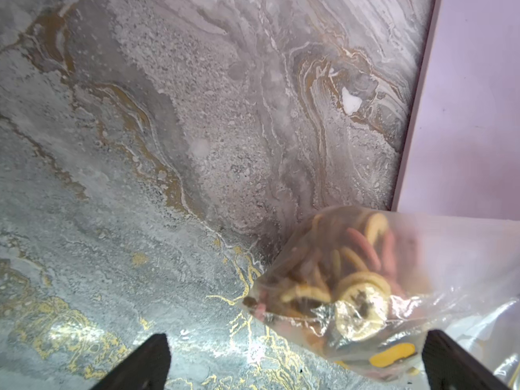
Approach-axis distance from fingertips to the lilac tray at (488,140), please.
224 millimetres.
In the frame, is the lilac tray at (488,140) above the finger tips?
Yes.
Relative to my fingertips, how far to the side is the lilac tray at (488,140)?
211 millimetres to the right.
